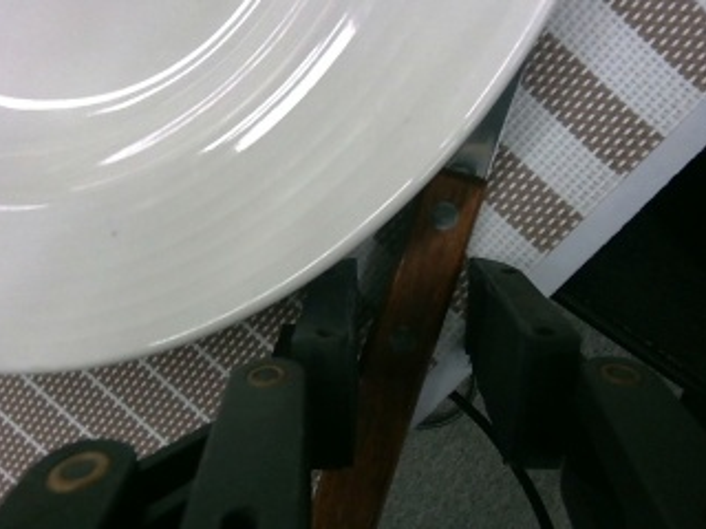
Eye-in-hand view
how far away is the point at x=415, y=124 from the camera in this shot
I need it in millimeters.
71

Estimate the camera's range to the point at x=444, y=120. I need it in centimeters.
6.9

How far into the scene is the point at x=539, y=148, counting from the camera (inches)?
4.0

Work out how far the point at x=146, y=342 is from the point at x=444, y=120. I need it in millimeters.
59

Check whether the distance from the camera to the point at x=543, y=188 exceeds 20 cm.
nope

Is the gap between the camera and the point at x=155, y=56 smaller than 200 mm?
yep

